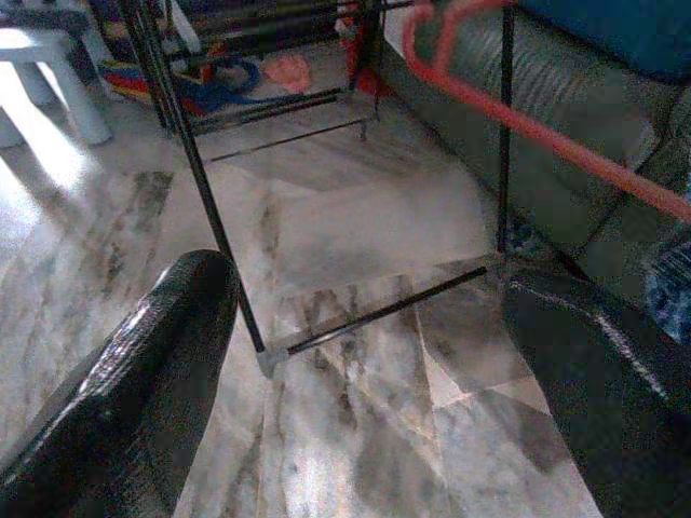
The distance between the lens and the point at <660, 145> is six hundred eighty-five millimetres.
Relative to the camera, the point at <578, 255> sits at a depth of nine hundred nine millimetres.
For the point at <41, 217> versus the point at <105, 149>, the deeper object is the point at <105, 149>.
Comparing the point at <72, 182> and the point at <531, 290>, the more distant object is the point at <72, 182>.
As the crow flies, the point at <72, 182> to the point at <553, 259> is one thousand one hundred seventy millimetres.
